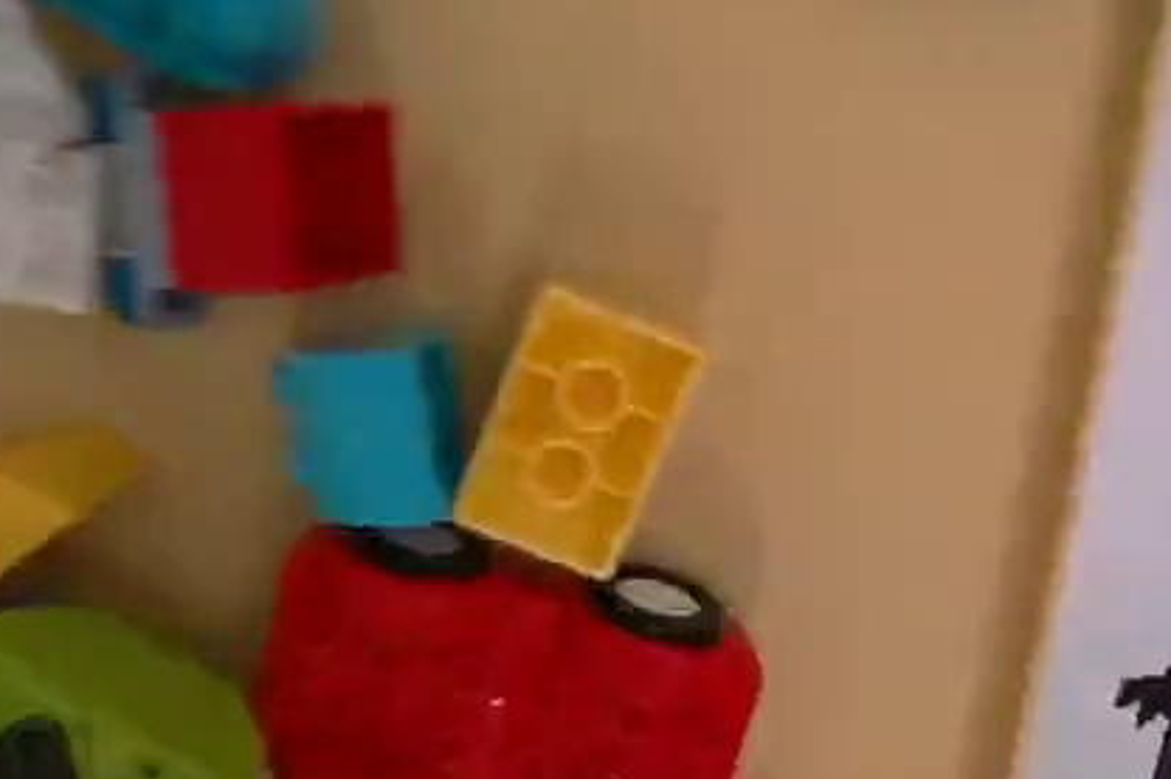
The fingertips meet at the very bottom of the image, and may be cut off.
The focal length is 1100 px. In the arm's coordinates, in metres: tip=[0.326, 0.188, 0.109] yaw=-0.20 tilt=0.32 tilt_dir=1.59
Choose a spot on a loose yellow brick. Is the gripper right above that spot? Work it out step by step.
Loose yellow brick: at (581, 434)
Going straight down, the gripper lands at: (658, 472)
Gap right in the picture ~ -0.014 m
Gap up in the picture ~ 0.007 m
Picture right, in the arm's axes = (cos(yaw), sin(yaw)) = (cos(-0.20), sin(-0.20)) = (0.980, -0.199)
Picture up, in the arm's axes = (-sin(yaw), cos(yaw)) = (0.199, 0.980)
Move = gap right * picture right + gap up * picture up = -0.014 * (0.980, -0.199) + 0.007 * (0.199, 0.980) = (-0.012, 0.010) m
New position = tip + move = (0.326, 0.188) + (-0.012, 0.010) = (0.314, 0.198) m
Length of the move = sqrt((-0.012)**2 + 0.010**2) = 0.016 m
Lined up (within 0.02 m)? 0.016 < 0.02, so yes
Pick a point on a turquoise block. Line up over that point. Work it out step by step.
Turquoise block: at (372, 434)
Going straight down, the gripper lands at: (658, 472)
Gap right in the picture ~ -0.052 m
Gap up in the picture ~ 0.008 m
Picture right, in the arm's axes = (cos(yaw), sin(yaw)) = (cos(-0.20), sin(-0.20)) = (0.980, -0.199)
Picture up, in the arm's axes = (-sin(yaw), cos(yaw)) = (0.199, 0.980)
Move = gap right * picture right + gap up * picture up = -0.052 * (0.980, -0.199) + 0.008 * (0.199, 0.980) = (-0.049, 0.018) m
New position = tip + move = (0.326, 0.188) + (-0.049, 0.018) = (0.277, 0.206) m
Length of the move = sqrt((-0.049)**2 + 0.018**2) = 0.052 m
Lined up already (within 0.02 m)? 0.052 >= 0.02, so no
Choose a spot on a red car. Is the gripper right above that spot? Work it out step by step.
Red car: at (510, 715)
Going straight down, the gripper lands at: (658, 472)
Gap right in the picture ~ -0.028 m
Gap up in the picture ~ -0.049 m
Picture right, in the arm's axes = (cos(yaw), sin(yaw)) = (cos(-0.20), sin(-0.20)) = (0.980, -0.199)
Picture up, in the arm's axes = (-sin(yaw), cos(yaw)) = (0.199, 0.980)
Move = gap right * picture right + gap up * picture up = -0.028 * (0.980, -0.199) + (-0.049) * (0.199, 0.980) = (-0.037, -0.042) m
New position = tip + move = (0.326, 0.188) + (-0.037, -0.042) = (0.289, 0.146) m
Length of the move = sqrt((-0.037)**2 + (-0.042)**2) = 0.056 m
Lined up (within 0.02 m)? 0.056 >= 0.02, so no
